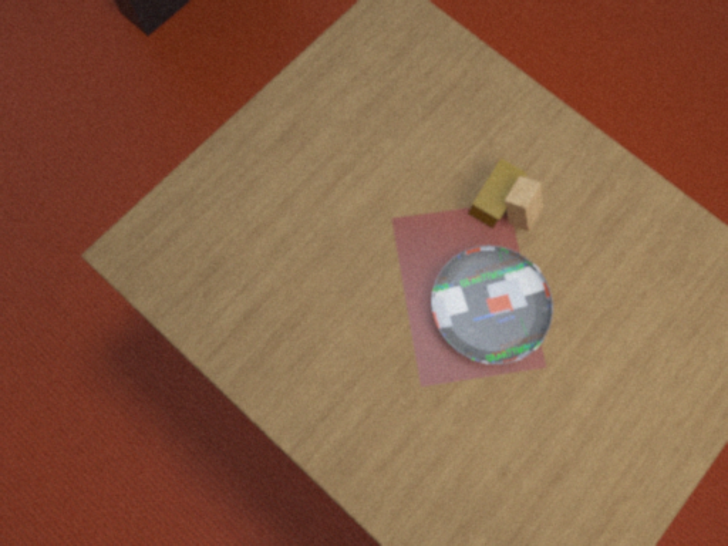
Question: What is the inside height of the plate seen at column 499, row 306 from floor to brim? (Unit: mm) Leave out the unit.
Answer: 21

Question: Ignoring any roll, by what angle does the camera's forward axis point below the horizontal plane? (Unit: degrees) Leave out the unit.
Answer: 74

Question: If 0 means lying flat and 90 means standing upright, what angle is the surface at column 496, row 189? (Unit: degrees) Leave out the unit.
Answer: 0

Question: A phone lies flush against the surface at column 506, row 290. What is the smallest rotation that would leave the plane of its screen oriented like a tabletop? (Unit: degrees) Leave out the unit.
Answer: 0

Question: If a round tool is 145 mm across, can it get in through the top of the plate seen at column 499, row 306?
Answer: Yes.

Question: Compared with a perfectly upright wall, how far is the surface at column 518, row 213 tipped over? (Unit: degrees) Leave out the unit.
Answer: 1

